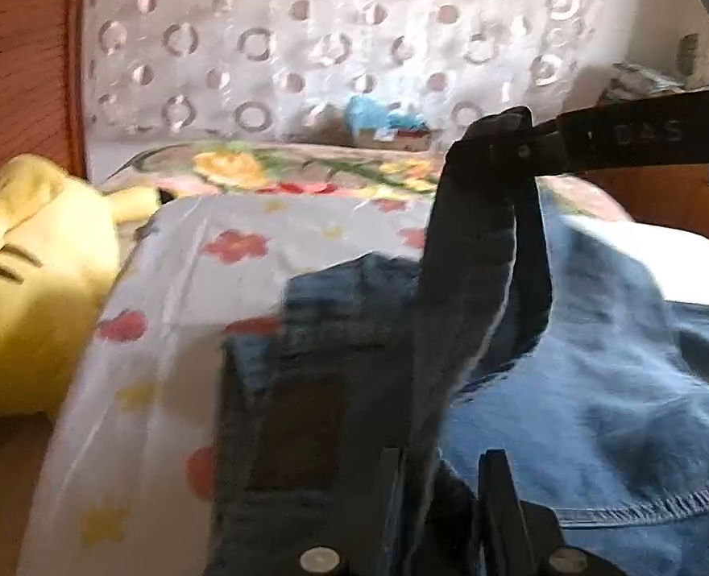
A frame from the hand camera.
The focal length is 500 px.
the small blue box camera distance: 6 feet
flowered bed sheet in view: true
camera distance difference point x=185, y=93 vs point x=359, y=182: 2 feet
point x=236, y=10 depth estimate: 6 feet
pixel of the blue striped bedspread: not found
